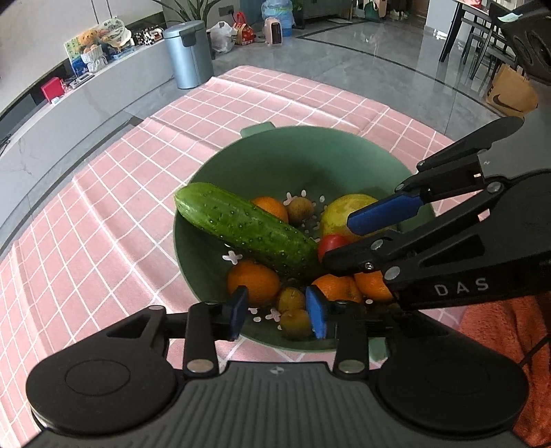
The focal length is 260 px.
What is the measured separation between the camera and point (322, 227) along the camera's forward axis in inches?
8.78

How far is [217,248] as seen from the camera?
0.231 meters

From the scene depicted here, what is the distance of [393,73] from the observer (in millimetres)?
1386

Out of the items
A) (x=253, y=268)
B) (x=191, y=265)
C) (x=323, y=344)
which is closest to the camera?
(x=323, y=344)

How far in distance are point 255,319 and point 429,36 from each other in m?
4.254

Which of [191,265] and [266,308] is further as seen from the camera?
[266,308]

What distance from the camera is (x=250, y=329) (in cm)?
15.4

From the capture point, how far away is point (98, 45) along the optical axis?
0.955 metres

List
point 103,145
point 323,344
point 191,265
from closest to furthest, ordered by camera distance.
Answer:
1. point 323,344
2. point 191,265
3. point 103,145

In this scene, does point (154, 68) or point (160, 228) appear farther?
point (154, 68)

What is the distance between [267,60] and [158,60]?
0.733m

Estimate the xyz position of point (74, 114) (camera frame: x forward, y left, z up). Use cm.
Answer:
(100.6, 114.7, 65.0)

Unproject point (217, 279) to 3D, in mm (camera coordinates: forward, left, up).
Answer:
(199, 47, -40)

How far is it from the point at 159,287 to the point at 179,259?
0.097 m

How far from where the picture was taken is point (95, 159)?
35.5cm

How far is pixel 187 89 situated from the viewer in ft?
4.292

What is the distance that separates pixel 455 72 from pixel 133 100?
2.618 m

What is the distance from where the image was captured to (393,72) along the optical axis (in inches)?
55.08

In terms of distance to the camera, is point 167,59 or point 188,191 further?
point 167,59

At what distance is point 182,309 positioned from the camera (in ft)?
0.717

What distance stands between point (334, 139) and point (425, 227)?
0.159 m

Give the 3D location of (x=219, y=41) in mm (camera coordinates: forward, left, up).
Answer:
(1549, 434, 1431)

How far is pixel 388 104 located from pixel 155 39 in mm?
1477
